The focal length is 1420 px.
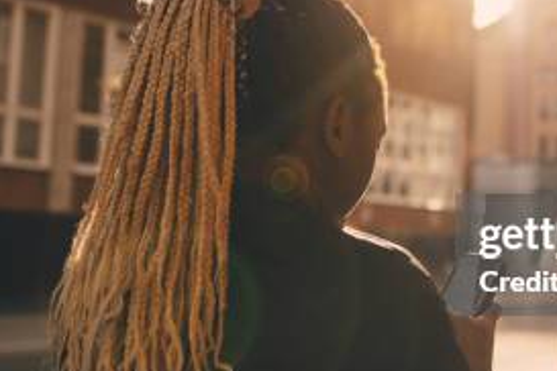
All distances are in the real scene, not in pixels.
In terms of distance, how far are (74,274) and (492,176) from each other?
2313 inches

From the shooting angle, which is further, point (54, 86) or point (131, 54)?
point (54, 86)

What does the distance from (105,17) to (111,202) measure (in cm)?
2151

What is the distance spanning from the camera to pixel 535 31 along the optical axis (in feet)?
257

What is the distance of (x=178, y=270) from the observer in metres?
1.58

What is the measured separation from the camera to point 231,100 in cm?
157

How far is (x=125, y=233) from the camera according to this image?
1.65m

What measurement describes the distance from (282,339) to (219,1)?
0.39 m

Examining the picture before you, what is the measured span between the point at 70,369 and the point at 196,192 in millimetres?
279

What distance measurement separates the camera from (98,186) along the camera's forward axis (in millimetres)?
1711

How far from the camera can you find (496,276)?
1940 mm

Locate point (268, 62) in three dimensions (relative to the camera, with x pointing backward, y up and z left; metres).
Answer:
(-1.57, 0.14, 0.01)

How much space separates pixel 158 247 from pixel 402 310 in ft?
1.01

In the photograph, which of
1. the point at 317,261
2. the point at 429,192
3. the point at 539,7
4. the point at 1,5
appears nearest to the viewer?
the point at 317,261

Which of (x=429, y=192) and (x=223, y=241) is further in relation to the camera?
(x=429, y=192)

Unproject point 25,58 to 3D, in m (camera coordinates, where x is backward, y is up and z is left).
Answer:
(-21.44, 1.92, 3.79)

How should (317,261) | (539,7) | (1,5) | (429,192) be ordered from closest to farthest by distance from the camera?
(317,261) → (1,5) → (429,192) → (539,7)

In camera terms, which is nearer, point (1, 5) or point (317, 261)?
point (317, 261)

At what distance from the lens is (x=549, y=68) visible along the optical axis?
256ft

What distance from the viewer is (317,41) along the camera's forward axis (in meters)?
1.55

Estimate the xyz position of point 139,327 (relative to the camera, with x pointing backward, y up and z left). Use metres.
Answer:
(-1.60, -0.16, 0.15)

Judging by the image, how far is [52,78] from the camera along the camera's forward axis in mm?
22016

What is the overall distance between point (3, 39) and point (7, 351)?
6.83 metres
